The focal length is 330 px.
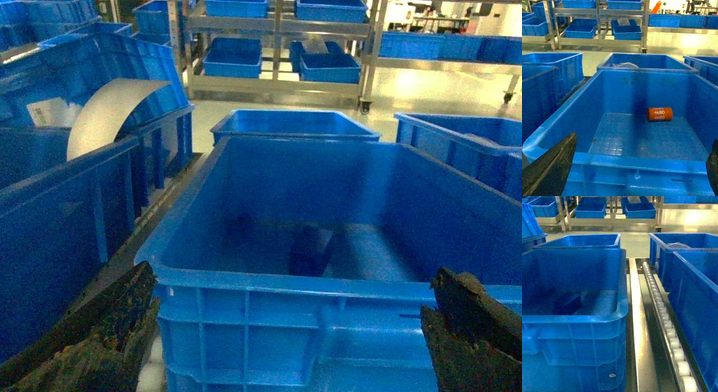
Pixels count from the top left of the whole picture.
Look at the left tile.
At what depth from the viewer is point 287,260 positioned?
499 mm

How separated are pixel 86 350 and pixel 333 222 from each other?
567 millimetres

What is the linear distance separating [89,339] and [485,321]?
0.087 metres

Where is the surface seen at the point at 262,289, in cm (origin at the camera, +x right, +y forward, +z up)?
(-0.3, 17.4, -4.4)

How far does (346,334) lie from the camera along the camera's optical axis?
0.604ft

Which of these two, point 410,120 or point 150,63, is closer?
point 150,63

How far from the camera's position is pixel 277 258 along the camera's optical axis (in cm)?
50.3

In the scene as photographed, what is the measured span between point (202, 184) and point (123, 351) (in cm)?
25.6

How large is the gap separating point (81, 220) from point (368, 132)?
0.516 m

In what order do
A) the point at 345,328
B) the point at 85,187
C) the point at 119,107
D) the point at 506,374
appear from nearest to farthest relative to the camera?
the point at 506,374, the point at 345,328, the point at 85,187, the point at 119,107

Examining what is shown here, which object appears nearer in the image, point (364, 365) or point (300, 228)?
point (364, 365)

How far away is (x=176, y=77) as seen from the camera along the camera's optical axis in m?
0.873

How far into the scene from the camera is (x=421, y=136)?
82.8cm

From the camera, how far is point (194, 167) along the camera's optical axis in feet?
2.910

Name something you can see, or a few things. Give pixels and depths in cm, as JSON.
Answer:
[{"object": "curved white sheet", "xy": [107, 110], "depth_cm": 50.3}]

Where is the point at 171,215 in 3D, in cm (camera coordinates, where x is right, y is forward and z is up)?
(-7.7, 26.0, -0.8)

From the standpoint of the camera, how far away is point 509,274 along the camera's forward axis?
0.309m

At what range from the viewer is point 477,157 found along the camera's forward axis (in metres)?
0.596
